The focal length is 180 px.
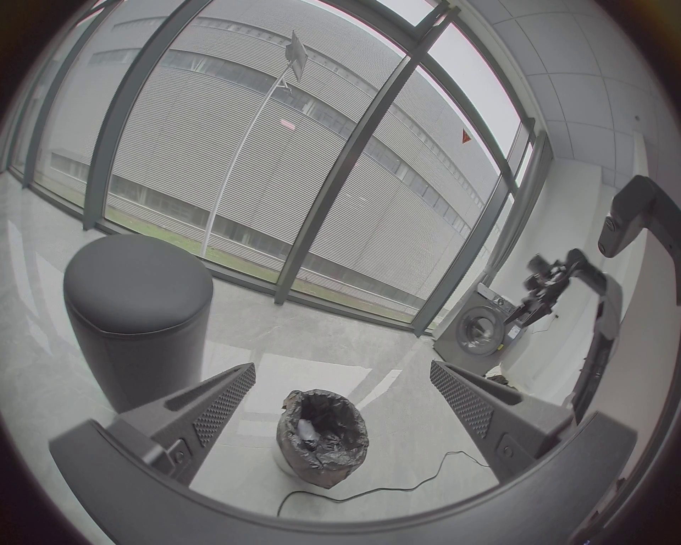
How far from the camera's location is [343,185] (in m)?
1.076

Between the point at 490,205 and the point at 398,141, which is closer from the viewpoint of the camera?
the point at 398,141

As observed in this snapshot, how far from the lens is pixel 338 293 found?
144.7 centimetres

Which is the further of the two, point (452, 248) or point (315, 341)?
point (452, 248)

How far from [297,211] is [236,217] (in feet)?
1.224

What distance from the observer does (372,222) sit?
4.111 feet

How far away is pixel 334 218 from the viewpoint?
3.804 feet

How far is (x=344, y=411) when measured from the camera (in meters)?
0.468

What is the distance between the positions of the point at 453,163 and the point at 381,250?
3.124ft

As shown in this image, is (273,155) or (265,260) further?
(265,260)

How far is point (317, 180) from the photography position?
3.344 ft

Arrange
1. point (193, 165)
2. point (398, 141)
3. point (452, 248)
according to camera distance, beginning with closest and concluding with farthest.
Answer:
point (193, 165) < point (398, 141) < point (452, 248)

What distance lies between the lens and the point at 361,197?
114.6cm

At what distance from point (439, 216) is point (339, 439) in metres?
1.612

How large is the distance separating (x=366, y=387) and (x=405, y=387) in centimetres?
31.6

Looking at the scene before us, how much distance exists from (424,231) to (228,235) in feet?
4.779

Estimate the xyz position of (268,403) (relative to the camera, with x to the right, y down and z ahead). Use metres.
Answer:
(-0.269, 0.493, 0.574)

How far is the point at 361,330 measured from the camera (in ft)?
4.604

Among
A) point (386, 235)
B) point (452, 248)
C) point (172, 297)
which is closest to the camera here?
point (172, 297)

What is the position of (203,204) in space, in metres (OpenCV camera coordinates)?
(-0.805, -0.400, 0.884)

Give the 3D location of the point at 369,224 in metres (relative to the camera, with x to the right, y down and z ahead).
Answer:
(0.204, -0.334, 1.252)

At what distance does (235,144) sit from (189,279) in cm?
89.7

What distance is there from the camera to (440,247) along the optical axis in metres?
1.562
